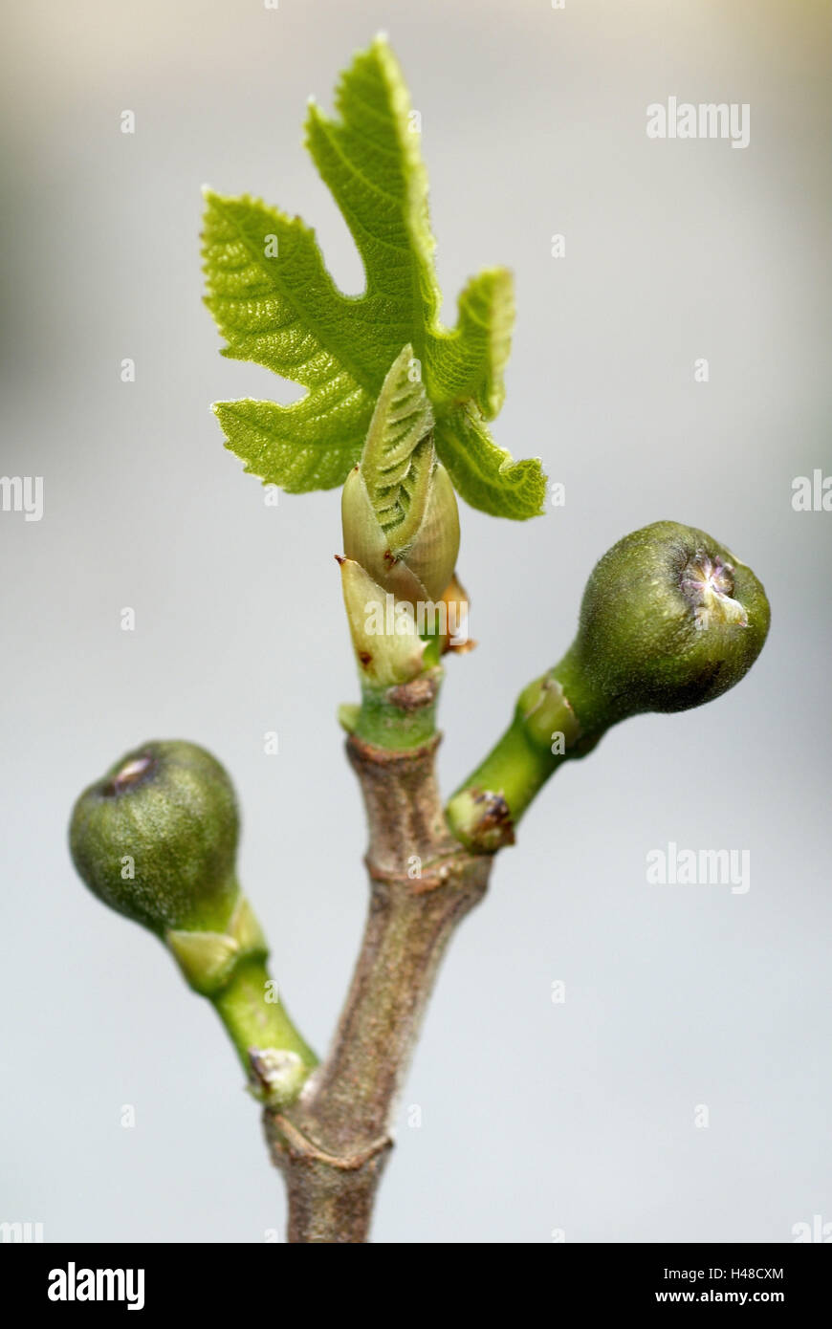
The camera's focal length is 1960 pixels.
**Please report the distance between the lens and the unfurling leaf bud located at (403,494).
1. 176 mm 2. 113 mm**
1

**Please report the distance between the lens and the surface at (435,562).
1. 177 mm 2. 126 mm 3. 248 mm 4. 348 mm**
1

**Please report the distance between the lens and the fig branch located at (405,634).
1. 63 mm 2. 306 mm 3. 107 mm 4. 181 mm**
4

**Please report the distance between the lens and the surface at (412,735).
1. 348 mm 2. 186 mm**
2

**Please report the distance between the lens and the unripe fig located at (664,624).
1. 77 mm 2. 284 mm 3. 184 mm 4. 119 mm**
3

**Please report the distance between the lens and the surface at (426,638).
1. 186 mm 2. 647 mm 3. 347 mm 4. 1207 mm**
1

